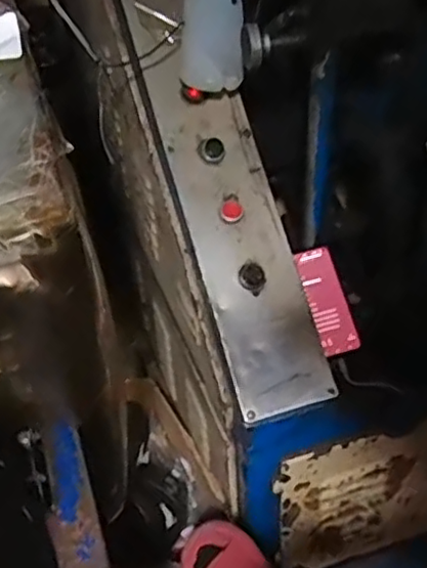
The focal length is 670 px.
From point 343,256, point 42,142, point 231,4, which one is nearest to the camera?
point 42,142

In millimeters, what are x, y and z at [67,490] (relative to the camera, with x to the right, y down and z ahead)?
(-152, 213, 697)

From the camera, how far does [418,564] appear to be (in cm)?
127.5

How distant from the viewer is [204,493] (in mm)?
1112

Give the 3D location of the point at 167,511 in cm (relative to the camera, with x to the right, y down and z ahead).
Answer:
(-7.6, 37.1, 111.0)

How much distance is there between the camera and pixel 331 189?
1158 millimetres

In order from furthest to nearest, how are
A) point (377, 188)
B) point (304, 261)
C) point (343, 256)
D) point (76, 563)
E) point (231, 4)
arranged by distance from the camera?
1. point (343, 256)
2. point (377, 188)
3. point (304, 261)
4. point (231, 4)
5. point (76, 563)

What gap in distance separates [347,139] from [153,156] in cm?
30.2

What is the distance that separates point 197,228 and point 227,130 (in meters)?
0.146

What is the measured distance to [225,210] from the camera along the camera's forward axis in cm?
88.4

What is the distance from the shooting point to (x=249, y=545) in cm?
82.0

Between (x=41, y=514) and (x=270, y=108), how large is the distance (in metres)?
0.846

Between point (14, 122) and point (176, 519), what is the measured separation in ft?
2.732

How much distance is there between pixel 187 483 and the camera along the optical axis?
112.9 cm

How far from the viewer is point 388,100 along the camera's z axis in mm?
941

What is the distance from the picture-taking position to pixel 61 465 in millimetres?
720

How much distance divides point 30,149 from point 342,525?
797mm

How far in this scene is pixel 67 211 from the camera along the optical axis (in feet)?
1.556

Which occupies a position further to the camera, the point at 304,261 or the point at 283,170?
the point at 283,170

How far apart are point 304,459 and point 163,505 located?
1.056 ft

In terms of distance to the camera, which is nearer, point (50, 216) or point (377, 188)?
point (50, 216)

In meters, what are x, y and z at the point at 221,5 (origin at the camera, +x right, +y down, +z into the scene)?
(0.011, -0.355, 0.831)

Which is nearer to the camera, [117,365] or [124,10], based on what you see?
[124,10]
